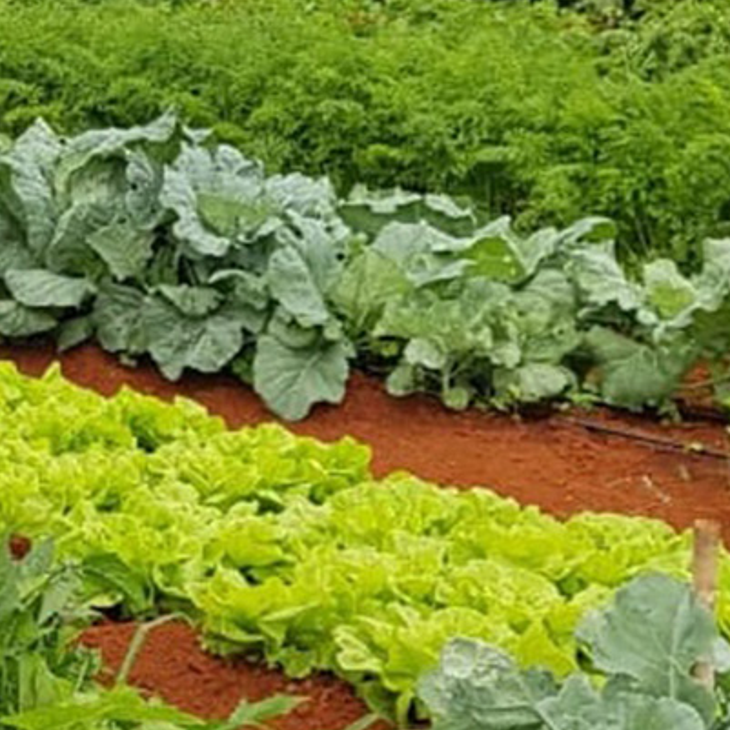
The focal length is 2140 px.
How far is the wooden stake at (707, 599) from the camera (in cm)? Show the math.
Endpoints: (707, 520), (698, 682)
Actual size ≈ 22.6 cm
Apparent size = √((707 − 698)² + (682 − 520)²) = 162 px
Distance from the camera = focal length × actual size ÷ apparent size = 2140 × 22.6 ÷ 162 = 298.5 cm
